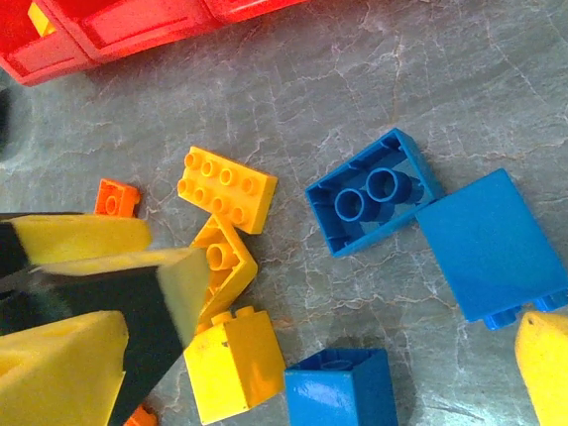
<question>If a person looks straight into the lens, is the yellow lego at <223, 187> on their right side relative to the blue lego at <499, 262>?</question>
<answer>yes</answer>
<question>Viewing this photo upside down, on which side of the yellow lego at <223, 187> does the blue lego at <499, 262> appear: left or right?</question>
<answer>left</answer>
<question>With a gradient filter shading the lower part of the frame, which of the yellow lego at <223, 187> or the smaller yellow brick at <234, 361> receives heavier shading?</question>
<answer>the smaller yellow brick</answer>
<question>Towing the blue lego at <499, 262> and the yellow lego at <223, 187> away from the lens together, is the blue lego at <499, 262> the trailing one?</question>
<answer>yes</answer>
